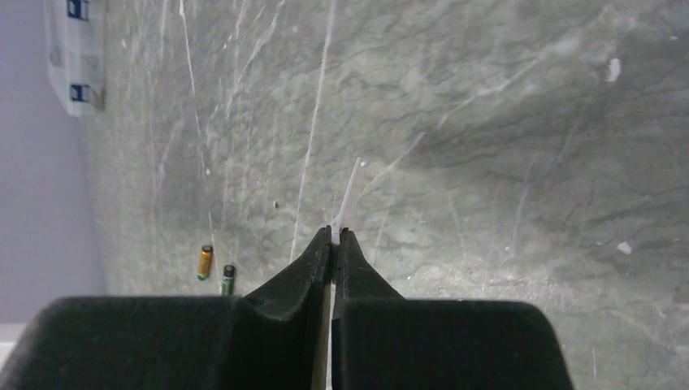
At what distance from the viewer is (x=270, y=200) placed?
287 mm

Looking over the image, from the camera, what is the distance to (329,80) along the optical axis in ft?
0.741

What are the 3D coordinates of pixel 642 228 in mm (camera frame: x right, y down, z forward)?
(109, 13, 131)

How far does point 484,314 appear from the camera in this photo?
32 mm

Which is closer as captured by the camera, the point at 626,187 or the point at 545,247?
the point at 626,187

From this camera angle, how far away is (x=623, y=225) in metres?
0.134

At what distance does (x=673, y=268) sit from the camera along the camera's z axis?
0.126 metres

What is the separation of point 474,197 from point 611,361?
86 mm

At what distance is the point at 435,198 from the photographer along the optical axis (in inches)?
7.35

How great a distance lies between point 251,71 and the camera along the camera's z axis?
11.05 inches

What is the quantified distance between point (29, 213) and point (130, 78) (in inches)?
15.85

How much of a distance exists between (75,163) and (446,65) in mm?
794

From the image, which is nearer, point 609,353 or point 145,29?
point 609,353

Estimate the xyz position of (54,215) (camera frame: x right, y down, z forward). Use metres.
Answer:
(-0.572, 0.043, 0.674)

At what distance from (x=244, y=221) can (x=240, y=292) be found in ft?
0.252

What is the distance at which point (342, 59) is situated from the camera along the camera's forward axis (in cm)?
21.7

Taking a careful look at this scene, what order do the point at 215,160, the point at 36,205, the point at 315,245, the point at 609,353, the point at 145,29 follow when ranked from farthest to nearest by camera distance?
the point at 36,205
the point at 145,29
the point at 215,160
the point at 609,353
the point at 315,245

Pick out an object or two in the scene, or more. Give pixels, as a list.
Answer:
- cover (348, 191)
